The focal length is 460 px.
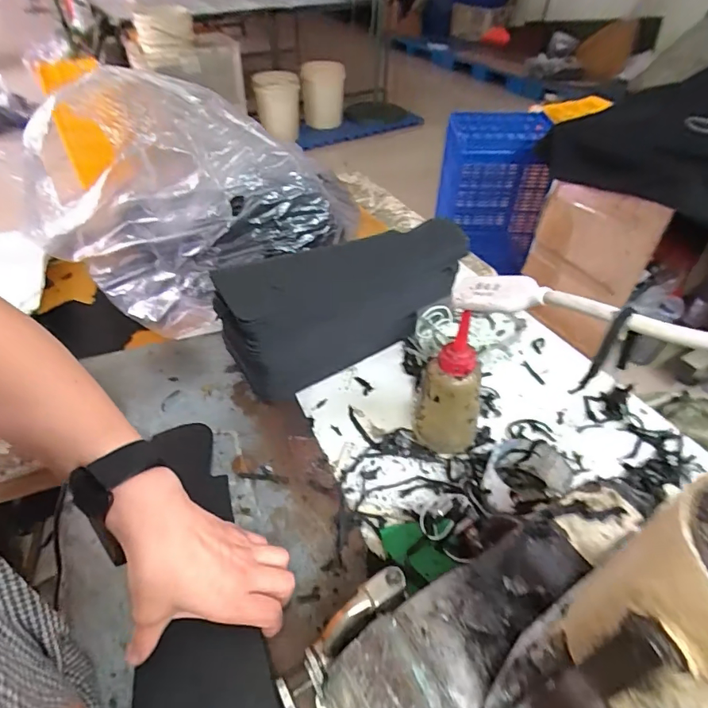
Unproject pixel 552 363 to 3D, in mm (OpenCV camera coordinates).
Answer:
(249, 12, 592)

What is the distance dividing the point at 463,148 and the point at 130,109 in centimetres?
155.2

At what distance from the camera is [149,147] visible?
1.711 ft

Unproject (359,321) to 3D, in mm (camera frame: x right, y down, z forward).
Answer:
(7, -42, 588)

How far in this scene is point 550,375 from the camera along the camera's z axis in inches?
22.80

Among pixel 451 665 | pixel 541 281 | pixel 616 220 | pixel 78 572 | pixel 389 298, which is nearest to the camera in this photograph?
pixel 451 665

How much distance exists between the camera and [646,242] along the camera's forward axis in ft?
4.630

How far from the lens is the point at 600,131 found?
4.680 feet

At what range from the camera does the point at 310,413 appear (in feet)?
1.722

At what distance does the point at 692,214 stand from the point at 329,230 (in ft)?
4.399

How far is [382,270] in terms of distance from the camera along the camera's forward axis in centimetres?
57.1

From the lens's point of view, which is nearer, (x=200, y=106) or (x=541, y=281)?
(x=200, y=106)

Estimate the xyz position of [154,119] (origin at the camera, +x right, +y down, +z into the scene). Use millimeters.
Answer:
(-230, -270, 526)

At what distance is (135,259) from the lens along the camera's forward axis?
26.14 inches

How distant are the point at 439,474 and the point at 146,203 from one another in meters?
0.492

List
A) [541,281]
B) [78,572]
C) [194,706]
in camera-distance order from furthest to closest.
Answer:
[541,281]
[78,572]
[194,706]

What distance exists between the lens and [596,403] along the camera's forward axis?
54.1 cm

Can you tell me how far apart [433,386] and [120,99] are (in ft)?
1.448

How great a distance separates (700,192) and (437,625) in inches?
62.16

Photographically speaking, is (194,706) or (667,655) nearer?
(667,655)

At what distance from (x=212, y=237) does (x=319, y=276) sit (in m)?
0.135

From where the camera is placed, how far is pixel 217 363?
567mm

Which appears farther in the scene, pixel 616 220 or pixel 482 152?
pixel 482 152
